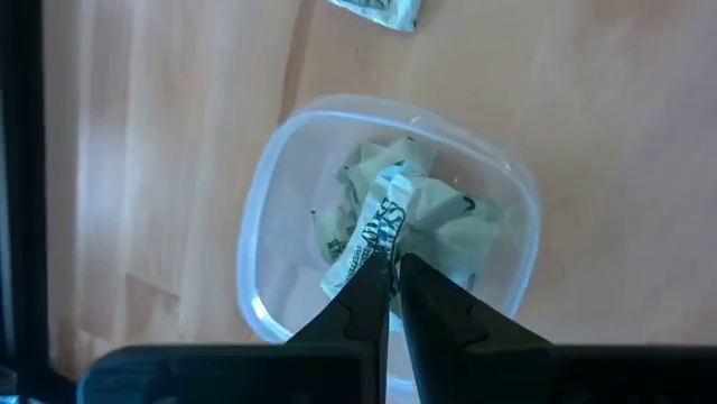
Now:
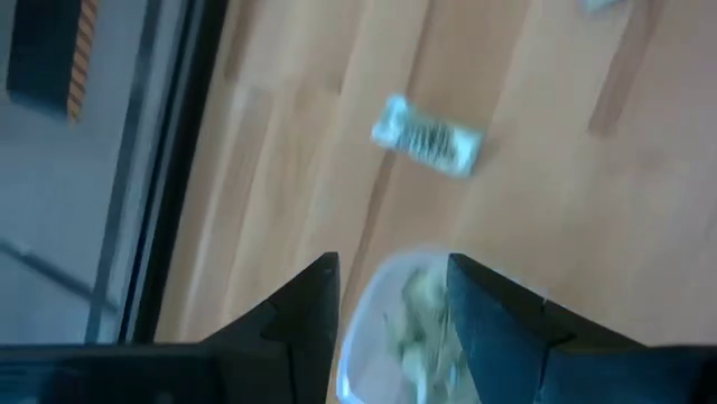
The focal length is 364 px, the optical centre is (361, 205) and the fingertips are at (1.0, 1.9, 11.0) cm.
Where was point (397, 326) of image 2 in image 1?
[328, 223]
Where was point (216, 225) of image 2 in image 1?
[94, 125]
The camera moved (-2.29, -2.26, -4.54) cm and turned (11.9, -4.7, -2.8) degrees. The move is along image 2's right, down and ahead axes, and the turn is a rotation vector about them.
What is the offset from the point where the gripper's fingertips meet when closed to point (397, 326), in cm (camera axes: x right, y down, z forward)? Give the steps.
In image 1: (328, 223)
Lens distortion: small
With the camera's turn undone = (328, 223) rotated by (-11.9, 4.7, 2.8) degrees = (355, 300)
Shift in x = 355 − 397 = -42 px
Pixels from centre = 355 − 361 = -6 px
Depth = (focal length × move right − pixels from centre × move ahead) ÷ shift = (364 × (-2.29) − (-6) × (-4.54)) ÷ (-42) = (-833.56 − 27.24) ÷ (-42) = -860.8 ÷ (-42) = 20.5 cm
Right of the camera = (x − centre x) × depth ÷ focal length = (397 − 361) × 20.5 ÷ 364 = 2.0 cm
Down from the camera = (y − centre y) × depth ÷ focal length = (326 − 205) × 20.5 ÷ 364 = 6.8 cm
Offset = (right, down, depth) − fingertips = (2.0, 6.8, 20.5) − (1.0, 1.9, 11.0) = (1.0, 4.9, 9.5) cm
Between the fingers? no
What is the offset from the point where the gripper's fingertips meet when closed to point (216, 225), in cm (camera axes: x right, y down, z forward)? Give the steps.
In image 1: (94, 125)
Lens distortion: small
With the camera's turn undone = (94, 125) rotated by (-11.9, 4.7, 2.8) degrees = (145, 193)
Shift in x = 145 − 216 = -71 px
Pixels from centre = 145 − 361 = -216 px
Depth = (focal length × move right − pixels from centre × move ahead) ÷ shift = (364 × (-2.29) − (-216) × (-4.54)) ÷ (-71) = (-833.56 − 980.64) ÷ (-71) = -1814.2 ÷ (-71) = 25.6 cm
Right of the camera = (x − centre x) × depth ÷ focal length = (216 − 361) × 25.6 ÷ 364 = -10.2 cm
Down from the camera = (y − centre y) × depth ÷ focal length = (225 − 205) × 25.6 ÷ 364 = 1.4 cm
Offset = (right, down, depth) − fingertips = (-10.2, 1.4, 25.6) − (1.0, 1.9, 11.0) = (-11.2, -0.5, 14.6) cm
Between the fingers? no
